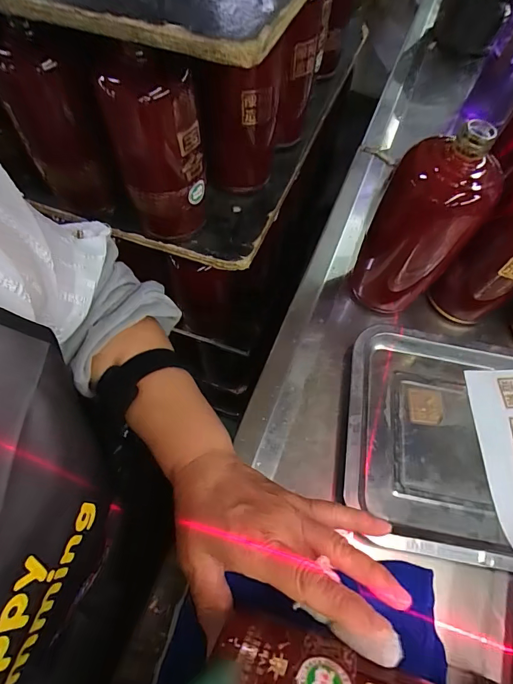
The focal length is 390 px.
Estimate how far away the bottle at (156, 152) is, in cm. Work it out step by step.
Opposite edges: (132, 43), (166, 240)
Physical size ≈ 19.0 cm
Size in pixels = sqrt((166 - 132)^2 + (240 - 43)^2) = 200 px
Depth = focal length * physical size / size in pixels = 390 * 19.0 / 200 = 37.0 cm
